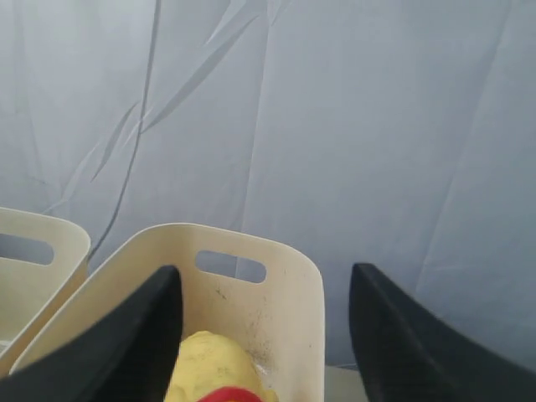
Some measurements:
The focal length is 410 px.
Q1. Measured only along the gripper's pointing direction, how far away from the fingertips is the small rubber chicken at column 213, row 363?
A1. 81 millimetres forward.

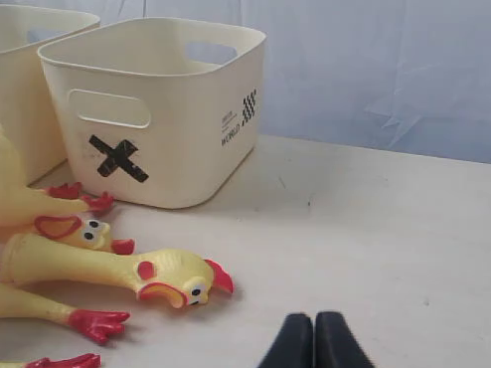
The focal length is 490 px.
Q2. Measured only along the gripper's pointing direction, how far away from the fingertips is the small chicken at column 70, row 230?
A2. 262 millimetres forward.

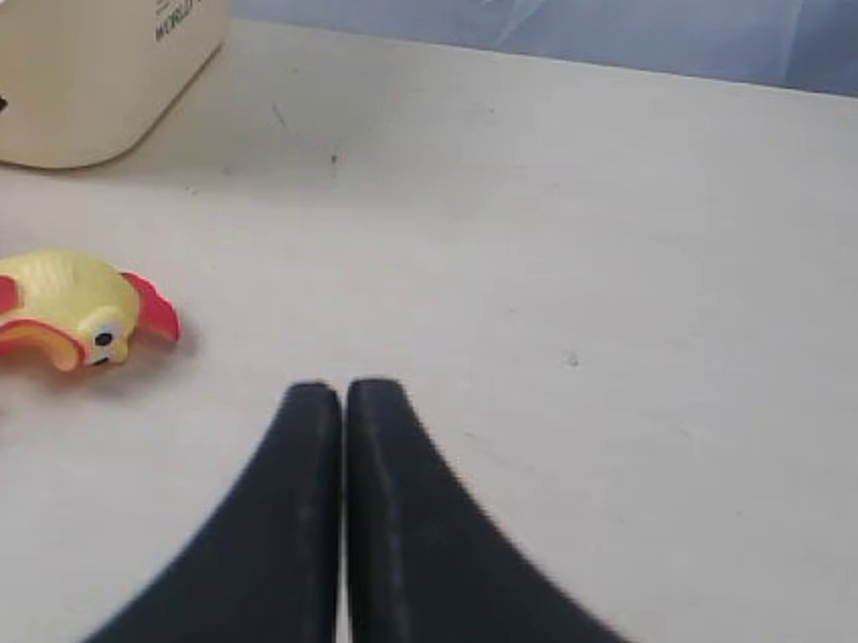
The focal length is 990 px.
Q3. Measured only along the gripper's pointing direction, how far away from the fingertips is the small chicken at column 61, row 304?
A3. 241 millimetres forward.

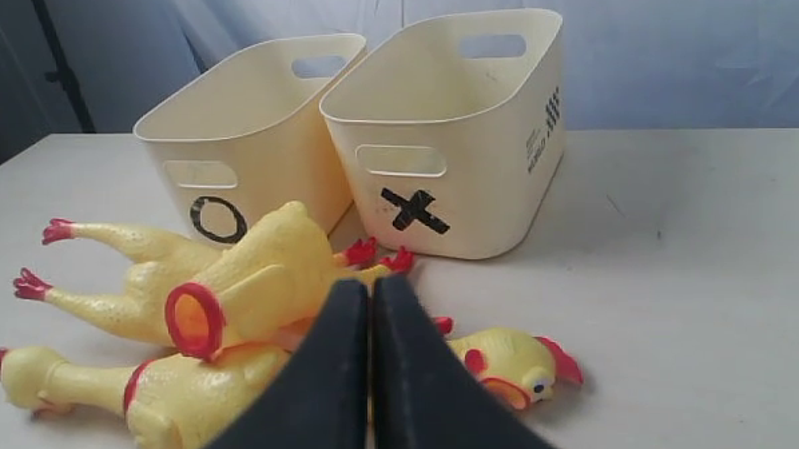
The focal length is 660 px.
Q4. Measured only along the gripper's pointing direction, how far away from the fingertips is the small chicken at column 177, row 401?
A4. 237 millimetres forward.

